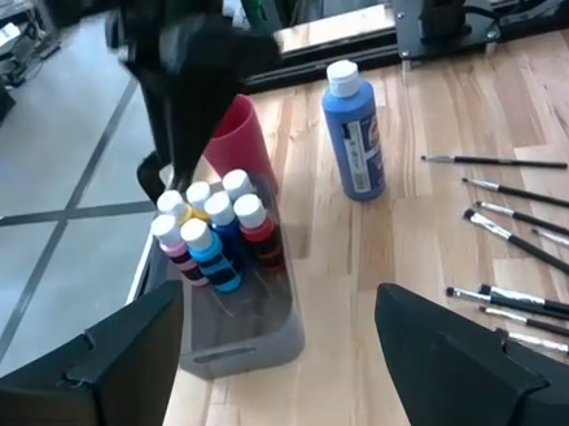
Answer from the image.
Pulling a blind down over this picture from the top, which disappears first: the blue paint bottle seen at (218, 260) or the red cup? the red cup
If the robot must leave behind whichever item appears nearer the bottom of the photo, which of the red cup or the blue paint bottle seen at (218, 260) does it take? the red cup
